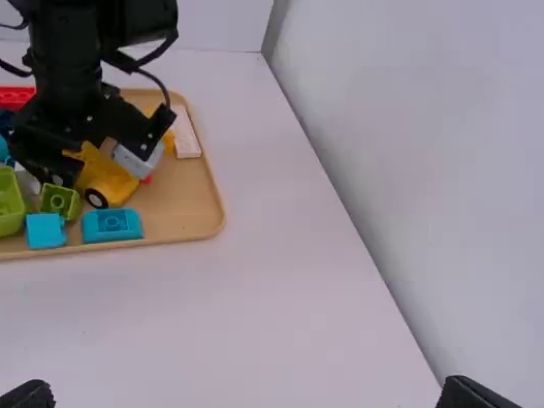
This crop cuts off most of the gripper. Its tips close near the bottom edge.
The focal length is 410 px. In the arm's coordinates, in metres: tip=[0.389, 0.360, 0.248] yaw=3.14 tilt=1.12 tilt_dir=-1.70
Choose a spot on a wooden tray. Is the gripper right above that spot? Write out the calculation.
Wooden tray: at (192, 206)
Where the gripper would land: below the image
Offset right in the image ≈ -0.003 m
Offset up in the image ≈ 0.316 m
Image right, in the arm's axes = (cos(yaw), sin(yaw)) = (cos(3.14), sin(3.14)) = (-1.000, 0.002)
Image up, in the arm's axes = (-sin(yaw), cos(yaw)) = (-0.002, -1.000)
Move = offset right × image right + offset up × image up = -0.003 × (-1.000, 0.002) + 0.316 × (-0.002, -1.000) = (0.002, -0.316) m
Target = tip + move = (0.389, 0.360) + (0.002, -0.316) = (0.391, 0.044) m
Distance to move = √(0.002² + (-0.316)²) = 0.316 m
Lined up (within 0.02 m)? 0.316 ≥ 0.02, so no
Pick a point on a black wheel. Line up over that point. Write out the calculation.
Black wheel: at (96, 198)
Where the gripper would land: below the image
Offset right in the image ≈ -0.109 m
Offset up in the image ≈ 0.289 m
Image right, in the arm's axes = (cos(yaw), sin(yaw)) = (cos(3.14), sin(3.14)) = (-1.000, 0.002)
Image up, in the arm's axes = (-sin(yaw), cos(yaw)) = (-0.002, -1.000)
Move = offset right × image right + offset up × image up = -0.109 × (-1.000, 0.002) + 0.289 × (-0.002, -1.000) = (0.108, -0.289) m
Target = tip + move = (0.389, 0.360) + (0.108, -0.289) = (0.497, 0.071) m
Distance to move = √(0.108² + (-0.289)²) = 0.309 m
Lined up before moving (within 0.02 m)? 0.309 ≥ 0.02, so no
